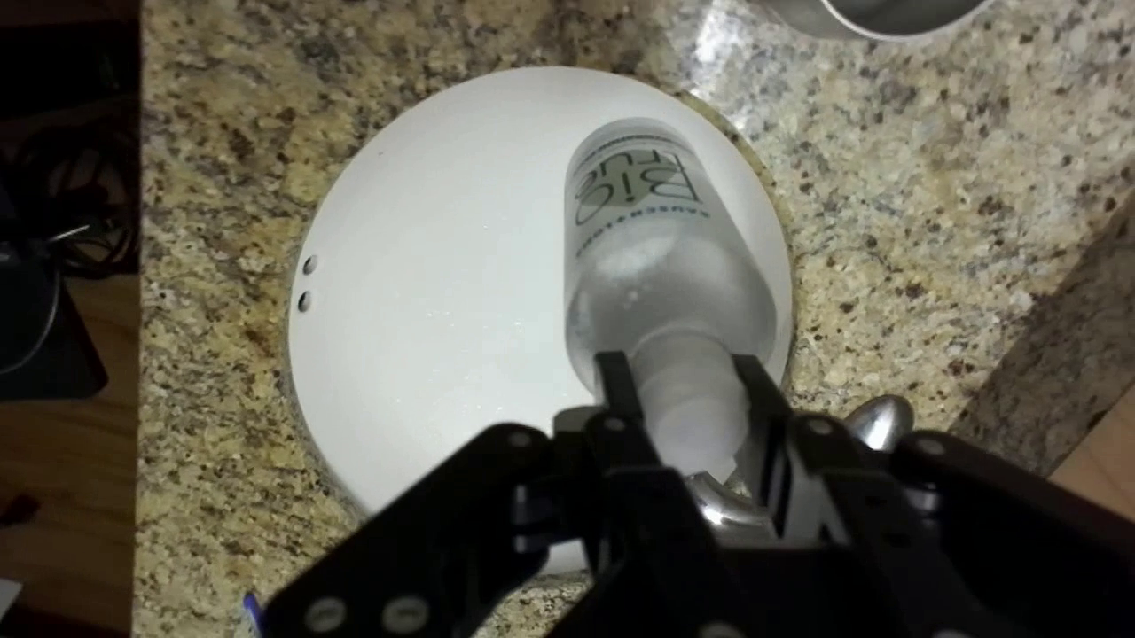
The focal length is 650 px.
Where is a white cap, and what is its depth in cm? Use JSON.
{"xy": [692, 391], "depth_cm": 13.8}
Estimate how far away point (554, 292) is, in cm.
41.9
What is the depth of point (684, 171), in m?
0.203
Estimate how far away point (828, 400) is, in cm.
43.6
